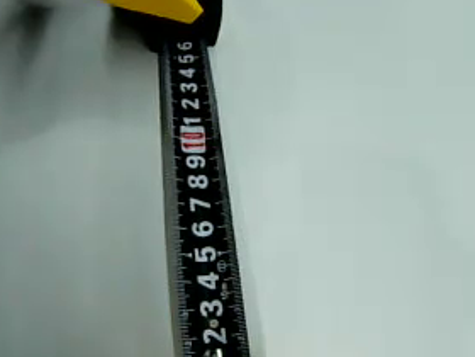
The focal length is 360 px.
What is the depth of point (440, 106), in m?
0.168
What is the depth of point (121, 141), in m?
0.164
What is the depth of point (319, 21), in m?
0.190
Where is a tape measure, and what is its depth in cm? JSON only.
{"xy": [209, 306], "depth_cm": 11.5}
